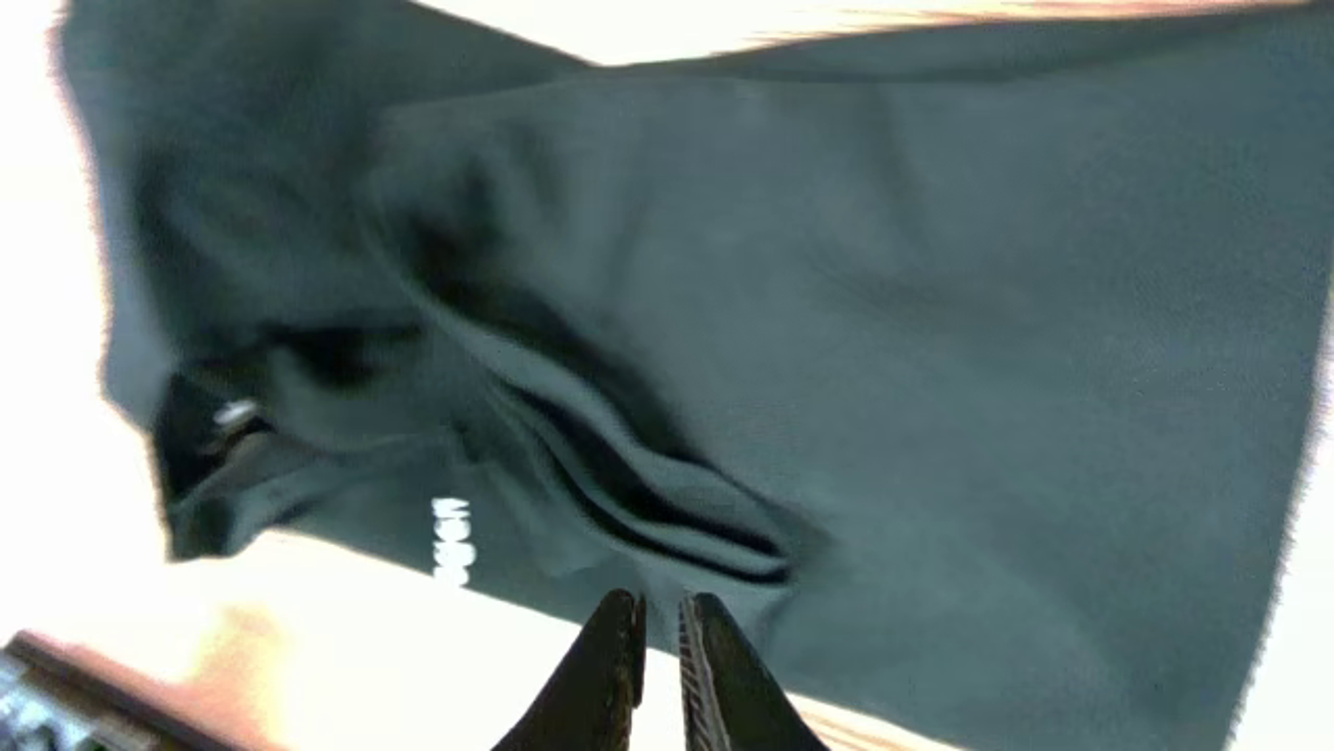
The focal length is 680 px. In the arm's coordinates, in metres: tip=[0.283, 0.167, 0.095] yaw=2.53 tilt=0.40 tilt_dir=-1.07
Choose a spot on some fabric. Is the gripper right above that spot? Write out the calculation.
Fabric: pixel (818, 324)
Going straight down, the gripper lands at: (794, 415)
Error right in the picture: about 0.004 m
Error up in the picture: about 0.025 m
Picture right, in the arm's axes = (cos(yaw), sin(yaw)) = (cos(2.53), sin(2.53)) = (-0.819, 0.574)
Picture up, in the arm's axes = (-sin(yaw), cos(yaw)) = (-0.574, -0.819)
Move = error right * picture right + error up * picture up = 0.004 * (-0.819, 0.574) + 0.025 * (-0.574, -0.819) = (-0.018, -0.018) m
Target = tip + move = (0.283, 0.167) + (-0.018, -0.018) = (0.265, 0.149) m
Length of the move = sqrt((-0.018)^2 + (-0.018)^2) = 0.025 m
Lined up (within 0.02 m)? 0.025 >= 0.02, so no
